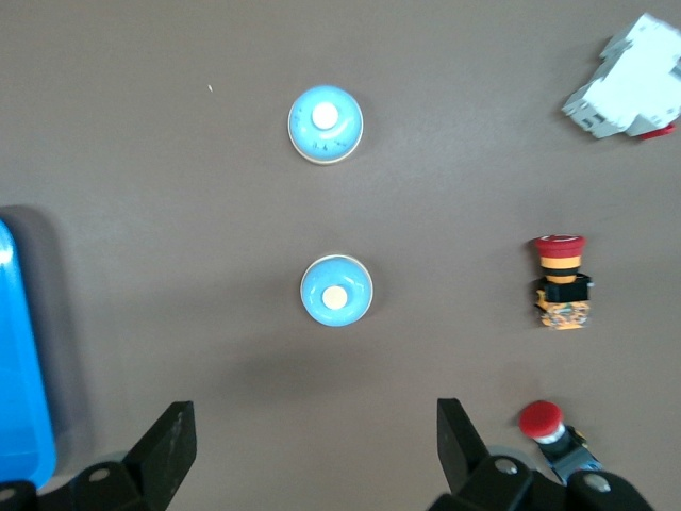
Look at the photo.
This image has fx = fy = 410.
### If the camera pans right, does the red emergency button at <561, 283> leave the frame earlier or later than whatever is at the centre right now?
later

### Which way, left or right in the camera's view, would the red emergency button at <561, 283> move if kicked on the side turned away from the bells?
left

### If your eyes travel down the frame, which of the bells or the red emergency button at <561, 283> is the final one they meet?
the red emergency button

